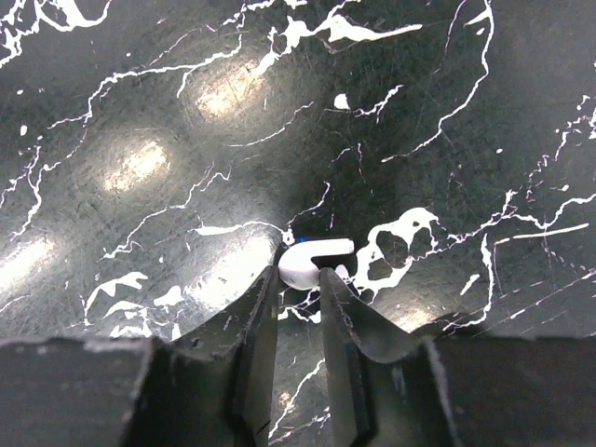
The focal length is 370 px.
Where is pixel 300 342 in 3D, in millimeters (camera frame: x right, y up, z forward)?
(-1, -51, 162)

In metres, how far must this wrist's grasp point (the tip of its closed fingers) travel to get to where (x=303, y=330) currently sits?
0.029

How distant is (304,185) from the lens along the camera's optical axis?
148mm

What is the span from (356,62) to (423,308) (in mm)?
103

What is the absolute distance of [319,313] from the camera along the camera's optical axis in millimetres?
159

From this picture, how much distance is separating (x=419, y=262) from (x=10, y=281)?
18.5 centimetres

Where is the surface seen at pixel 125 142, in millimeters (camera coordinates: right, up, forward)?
(-73, 35, 150)

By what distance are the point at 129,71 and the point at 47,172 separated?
5.7 centimetres

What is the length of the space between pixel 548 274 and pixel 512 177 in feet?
0.143

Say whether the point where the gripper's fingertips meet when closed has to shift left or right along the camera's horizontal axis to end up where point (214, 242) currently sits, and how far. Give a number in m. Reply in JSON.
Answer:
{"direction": "left", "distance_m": 0.035}

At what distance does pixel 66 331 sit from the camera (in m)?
0.170

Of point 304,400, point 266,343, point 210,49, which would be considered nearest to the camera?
point 266,343

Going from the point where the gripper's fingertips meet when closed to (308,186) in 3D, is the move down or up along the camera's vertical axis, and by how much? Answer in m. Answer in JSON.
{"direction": "up", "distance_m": 0.036}

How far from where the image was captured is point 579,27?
13.0 centimetres

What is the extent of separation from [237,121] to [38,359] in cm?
12.4

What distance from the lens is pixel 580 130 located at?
13.6cm

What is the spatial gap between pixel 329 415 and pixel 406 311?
0.205 ft

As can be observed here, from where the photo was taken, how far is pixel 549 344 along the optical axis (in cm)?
3.4

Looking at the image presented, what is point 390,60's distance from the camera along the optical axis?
0.448ft

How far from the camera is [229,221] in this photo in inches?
6.05

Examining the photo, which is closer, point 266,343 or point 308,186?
point 266,343

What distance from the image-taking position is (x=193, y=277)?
0.160 meters

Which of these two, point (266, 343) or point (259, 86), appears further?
point (259, 86)

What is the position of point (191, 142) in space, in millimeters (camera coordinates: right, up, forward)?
(-45, 34, 148)

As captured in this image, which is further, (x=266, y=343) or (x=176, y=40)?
(x=176, y=40)

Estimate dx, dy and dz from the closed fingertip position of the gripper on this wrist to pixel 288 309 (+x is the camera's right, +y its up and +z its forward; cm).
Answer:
(-0.4, -1.7, 1.1)

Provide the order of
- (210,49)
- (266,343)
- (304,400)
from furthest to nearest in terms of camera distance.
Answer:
1. (304,400)
2. (210,49)
3. (266,343)
